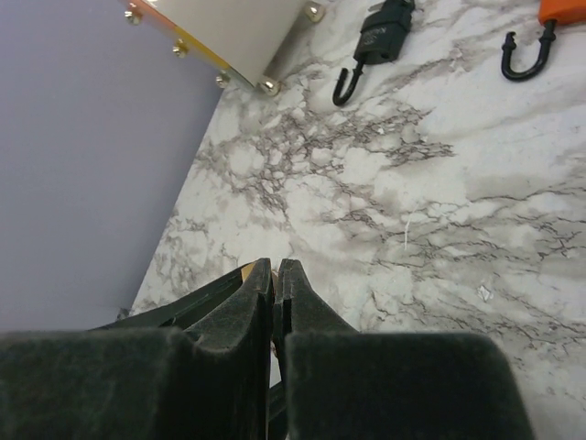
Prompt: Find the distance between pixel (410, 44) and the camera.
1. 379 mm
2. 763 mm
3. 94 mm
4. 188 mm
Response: 1. 379 mm

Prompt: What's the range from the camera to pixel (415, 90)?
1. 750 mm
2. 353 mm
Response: 2. 353 mm

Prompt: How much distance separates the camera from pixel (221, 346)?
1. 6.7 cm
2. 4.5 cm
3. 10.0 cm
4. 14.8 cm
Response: 1. 6.7 cm

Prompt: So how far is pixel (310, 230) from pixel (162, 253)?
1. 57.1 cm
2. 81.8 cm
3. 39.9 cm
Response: 3. 39.9 cm

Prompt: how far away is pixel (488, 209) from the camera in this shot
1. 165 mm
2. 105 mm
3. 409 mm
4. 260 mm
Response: 4. 260 mm

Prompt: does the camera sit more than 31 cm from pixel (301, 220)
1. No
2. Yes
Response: 2. Yes

